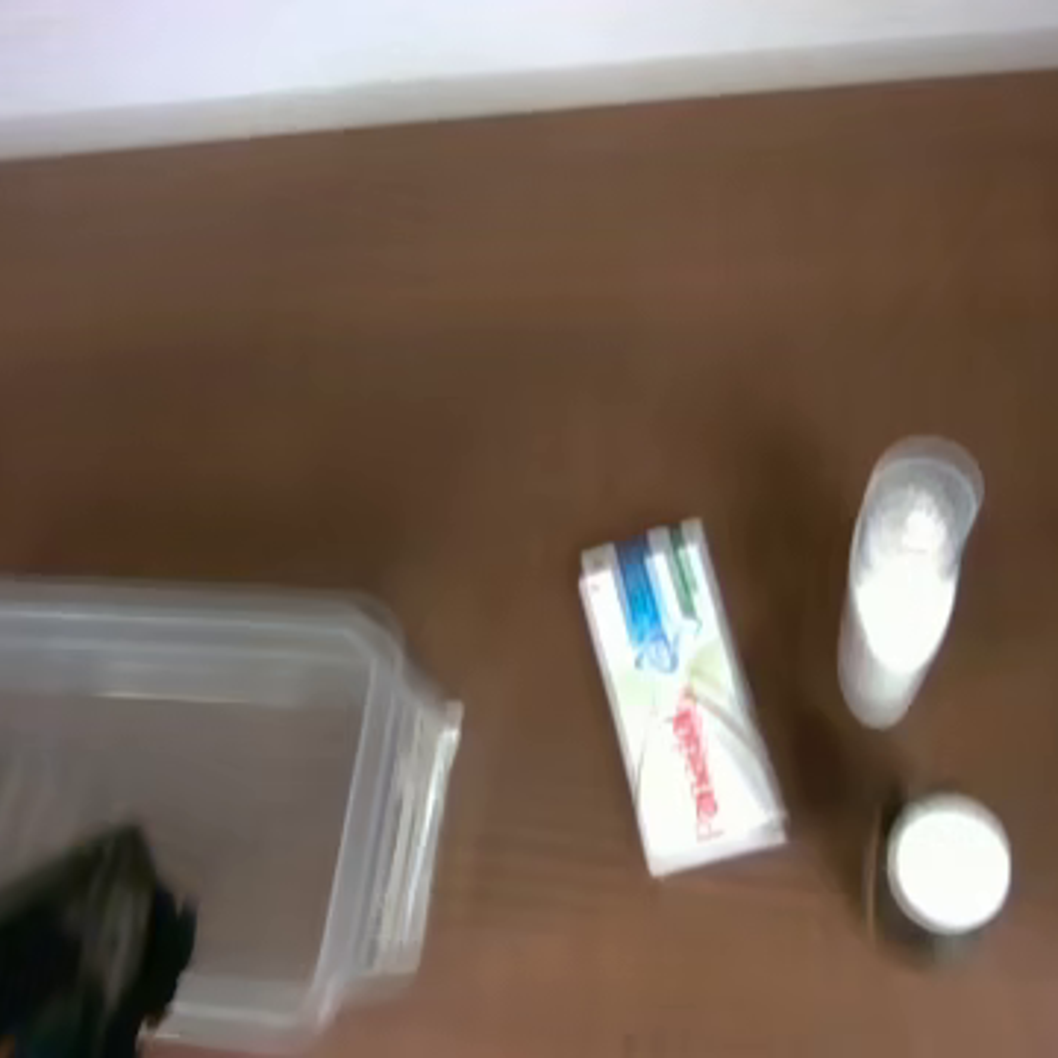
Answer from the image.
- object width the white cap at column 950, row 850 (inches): 1.2
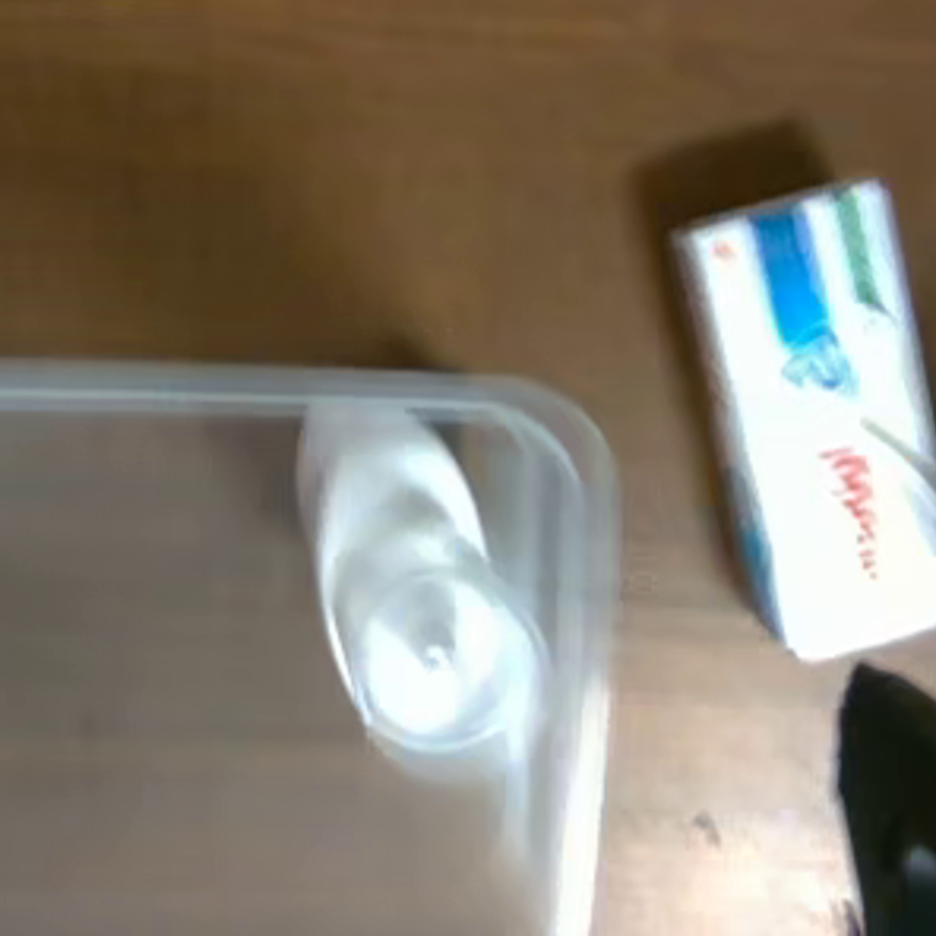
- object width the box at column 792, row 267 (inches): 2.2
